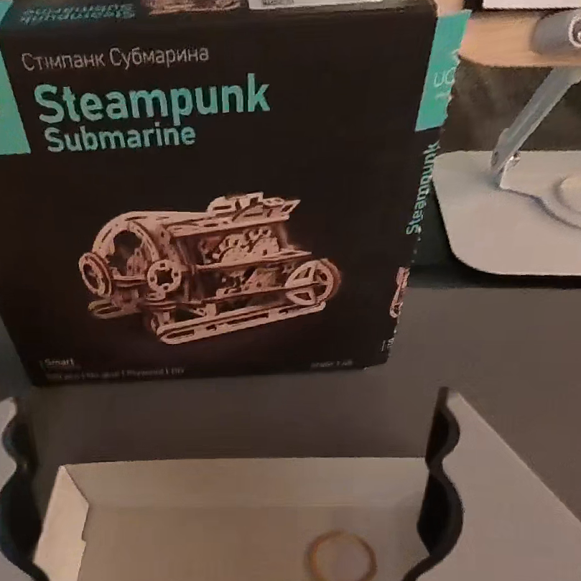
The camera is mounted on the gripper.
Query: Please report the distance between the lens and point 205,174. Report lengths in inches.
Result: Roughly 9.8in
Query: i need the depth for point 159,290
Report lengths in inches.
Result: Roughly 11.1in
Query: What is the depth value of point 500,289 (inches)?
Result: Roughly 15.6in
Query: checking depth order, point 19,472 or point 133,378 nearer the camera?
Result: Point 19,472
Query: Report the depth value at point 518,435. Report lengths in inches.
Result: Roughly 11.7in
Query: Is point 8,302 more than 5in from where the picture was taken? (yes/no)
Result: Yes
Query: how far away is point 159,290 from point 500,289
Report lengths in inches.
Result: Roughly 8.9in
